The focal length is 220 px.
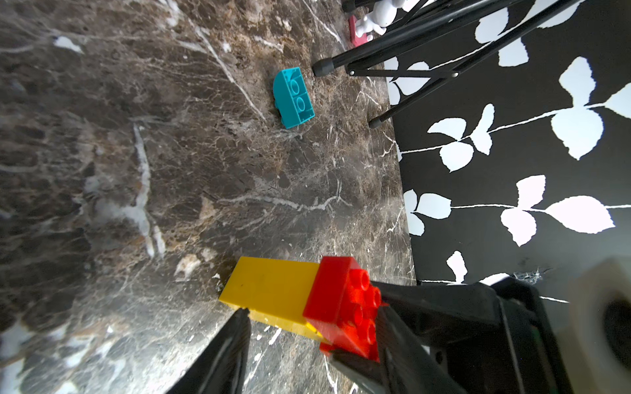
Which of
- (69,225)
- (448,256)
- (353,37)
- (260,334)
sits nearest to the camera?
(69,225)

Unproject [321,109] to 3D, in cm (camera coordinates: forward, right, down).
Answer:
(30.2, 1.6, -10.5)

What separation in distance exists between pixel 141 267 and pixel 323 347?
0.107 metres

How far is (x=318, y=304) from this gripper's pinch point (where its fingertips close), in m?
0.010

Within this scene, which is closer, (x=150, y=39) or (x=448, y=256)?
(x=150, y=39)

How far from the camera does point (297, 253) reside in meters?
0.229

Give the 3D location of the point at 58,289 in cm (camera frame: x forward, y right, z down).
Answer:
(9.5, -10.9, 4.0)

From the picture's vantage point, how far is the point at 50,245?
0.311 feet

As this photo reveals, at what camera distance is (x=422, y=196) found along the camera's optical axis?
2.278 feet

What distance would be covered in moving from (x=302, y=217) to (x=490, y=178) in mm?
612

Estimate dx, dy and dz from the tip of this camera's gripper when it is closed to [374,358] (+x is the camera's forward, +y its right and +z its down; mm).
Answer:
(16, 32, 28)

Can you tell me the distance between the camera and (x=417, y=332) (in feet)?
0.480

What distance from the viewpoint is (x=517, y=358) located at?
10.3 cm

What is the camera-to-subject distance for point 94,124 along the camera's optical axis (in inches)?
4.35

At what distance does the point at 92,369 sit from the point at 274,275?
0.090m

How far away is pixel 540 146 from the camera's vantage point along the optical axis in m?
0.534

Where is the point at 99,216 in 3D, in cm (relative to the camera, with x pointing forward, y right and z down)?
(10.8, -10.3, 1.2)

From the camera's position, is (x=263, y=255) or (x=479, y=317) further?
(x=263, y=255)

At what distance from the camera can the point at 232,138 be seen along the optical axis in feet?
0.582

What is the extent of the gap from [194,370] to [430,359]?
6.9cm

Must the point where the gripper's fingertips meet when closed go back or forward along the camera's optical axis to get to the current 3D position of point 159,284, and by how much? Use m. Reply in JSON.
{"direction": "forward", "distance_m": 0.031}

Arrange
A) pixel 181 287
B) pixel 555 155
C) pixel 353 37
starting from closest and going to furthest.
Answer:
pixel 181 287 < pixel 353 37 < pixel 555 155

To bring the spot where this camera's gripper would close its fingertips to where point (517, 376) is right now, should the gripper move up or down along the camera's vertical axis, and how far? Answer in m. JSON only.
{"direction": "down", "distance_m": 0.027}

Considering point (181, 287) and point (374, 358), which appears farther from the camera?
point (181, 287)

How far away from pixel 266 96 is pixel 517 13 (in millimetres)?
689

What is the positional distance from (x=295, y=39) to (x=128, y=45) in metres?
0.190

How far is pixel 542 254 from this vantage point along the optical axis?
22.13 inches
